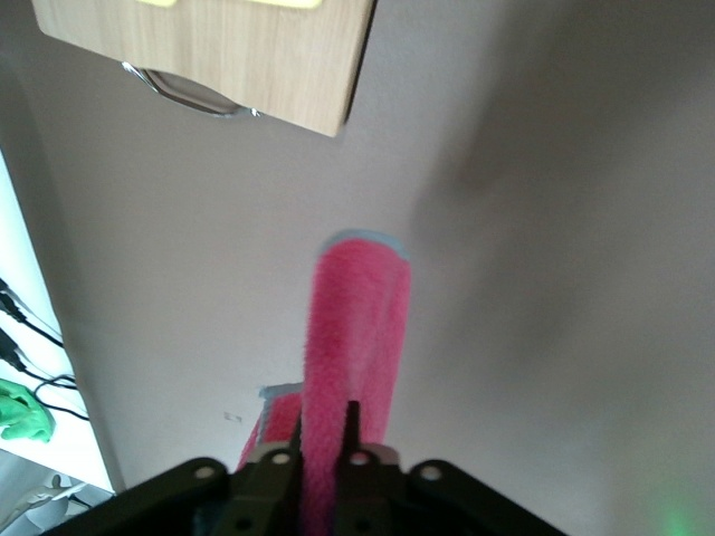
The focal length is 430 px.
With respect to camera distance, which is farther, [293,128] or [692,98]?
[293,128]

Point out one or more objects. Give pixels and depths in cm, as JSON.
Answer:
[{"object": "cloth", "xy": [352, 325], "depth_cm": 14.9}]

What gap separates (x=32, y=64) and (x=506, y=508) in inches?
18.15

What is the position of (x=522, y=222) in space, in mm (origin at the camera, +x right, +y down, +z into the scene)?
(125, -36, 332)

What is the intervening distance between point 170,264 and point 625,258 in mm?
434

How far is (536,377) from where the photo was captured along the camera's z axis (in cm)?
43.1

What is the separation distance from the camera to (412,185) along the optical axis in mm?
337

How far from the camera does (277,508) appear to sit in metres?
0.094

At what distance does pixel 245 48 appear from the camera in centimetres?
28.7

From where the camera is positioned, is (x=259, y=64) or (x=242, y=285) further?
(x=242, y=285)

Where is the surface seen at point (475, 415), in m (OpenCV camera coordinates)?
(0.132, 0.168, 0.496)

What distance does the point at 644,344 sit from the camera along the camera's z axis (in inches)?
14.67

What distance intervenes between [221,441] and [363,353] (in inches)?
26.42

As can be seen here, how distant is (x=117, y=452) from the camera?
2.921ft

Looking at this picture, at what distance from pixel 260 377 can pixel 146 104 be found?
35.2 centimetres

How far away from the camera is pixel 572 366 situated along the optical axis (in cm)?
41.0

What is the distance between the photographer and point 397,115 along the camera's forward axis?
30.6cm
